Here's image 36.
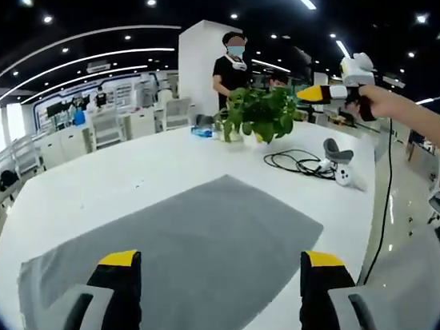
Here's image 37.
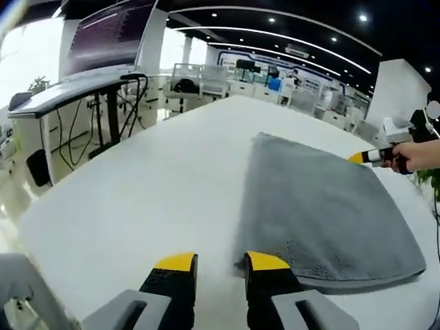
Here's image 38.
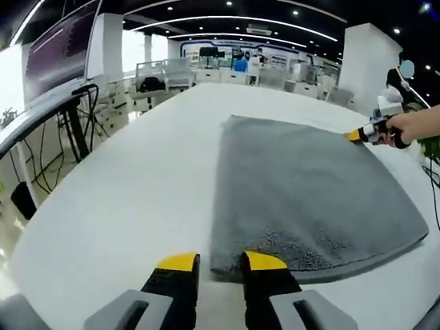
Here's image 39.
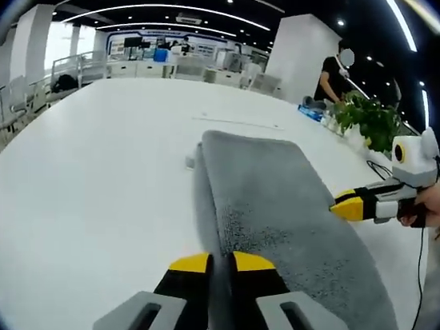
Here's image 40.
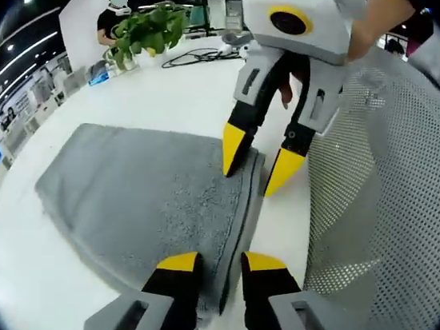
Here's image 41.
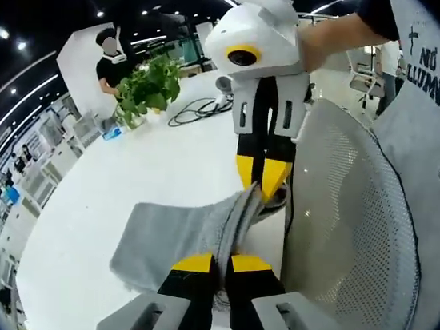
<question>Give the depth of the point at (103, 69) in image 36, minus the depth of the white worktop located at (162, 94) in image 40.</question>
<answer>4102mm</answer>
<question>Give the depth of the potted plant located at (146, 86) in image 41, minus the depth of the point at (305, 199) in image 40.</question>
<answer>475mm</answer>
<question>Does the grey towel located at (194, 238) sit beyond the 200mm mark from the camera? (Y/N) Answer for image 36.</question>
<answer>Y</answer>
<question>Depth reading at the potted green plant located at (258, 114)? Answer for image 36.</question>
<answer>about 653mm</answer>
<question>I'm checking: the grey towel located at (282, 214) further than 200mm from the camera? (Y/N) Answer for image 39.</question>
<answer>N</answer>
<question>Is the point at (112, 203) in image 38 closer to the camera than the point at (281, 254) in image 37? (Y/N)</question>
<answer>N</answer>
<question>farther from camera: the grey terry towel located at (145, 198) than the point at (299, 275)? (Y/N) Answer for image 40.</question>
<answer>Y</answer>
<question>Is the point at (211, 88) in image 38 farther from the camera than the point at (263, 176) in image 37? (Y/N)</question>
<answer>Y</answer>
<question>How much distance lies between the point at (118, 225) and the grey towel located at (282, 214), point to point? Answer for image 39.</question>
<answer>about 152mm</answer>
